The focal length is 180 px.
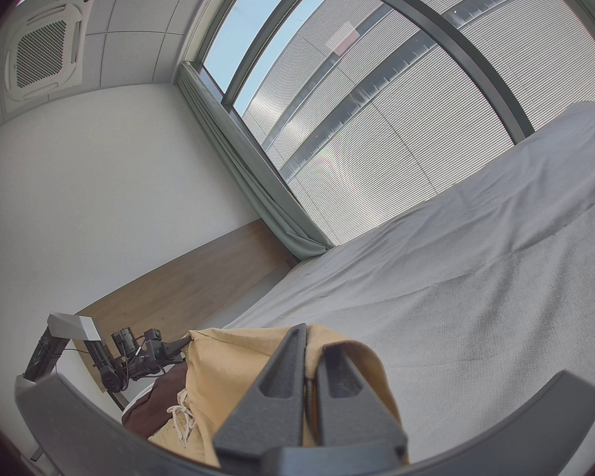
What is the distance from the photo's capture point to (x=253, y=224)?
1.386 metres

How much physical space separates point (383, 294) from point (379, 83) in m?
1.083

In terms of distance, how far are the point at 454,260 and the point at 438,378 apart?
22.4 centimetres

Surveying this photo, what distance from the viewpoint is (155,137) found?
1.193 metres

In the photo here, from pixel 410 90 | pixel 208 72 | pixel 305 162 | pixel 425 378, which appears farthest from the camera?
pixel 208 72

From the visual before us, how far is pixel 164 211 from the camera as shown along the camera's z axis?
3.502ft

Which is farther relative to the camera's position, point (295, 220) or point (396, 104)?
point (295, 220)

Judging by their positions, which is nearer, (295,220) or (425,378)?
(425,378)

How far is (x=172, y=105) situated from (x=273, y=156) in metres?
1.320

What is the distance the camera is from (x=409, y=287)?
299 millimetres

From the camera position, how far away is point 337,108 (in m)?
0.947

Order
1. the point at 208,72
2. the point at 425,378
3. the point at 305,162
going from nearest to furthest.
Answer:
1. the point at 425,378
2. the point at 305,162
3. the point at 208,72

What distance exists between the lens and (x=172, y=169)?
1.205 meters

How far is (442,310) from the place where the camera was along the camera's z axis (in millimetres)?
196

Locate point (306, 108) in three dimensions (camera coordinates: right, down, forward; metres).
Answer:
(0.048, -0.855, 1.056)

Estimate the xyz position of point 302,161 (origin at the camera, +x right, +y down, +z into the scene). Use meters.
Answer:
(0.034, -0.533, 1.219)

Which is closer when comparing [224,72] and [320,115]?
[320,115]

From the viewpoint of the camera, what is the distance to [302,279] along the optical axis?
906 mm

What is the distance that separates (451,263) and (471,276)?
0.218 feet

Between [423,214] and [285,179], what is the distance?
101.6cm

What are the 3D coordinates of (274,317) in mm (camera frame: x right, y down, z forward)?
(-81, 277, 613)

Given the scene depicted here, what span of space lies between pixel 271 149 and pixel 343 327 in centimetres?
135.1

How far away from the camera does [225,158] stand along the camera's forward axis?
139.5 cm
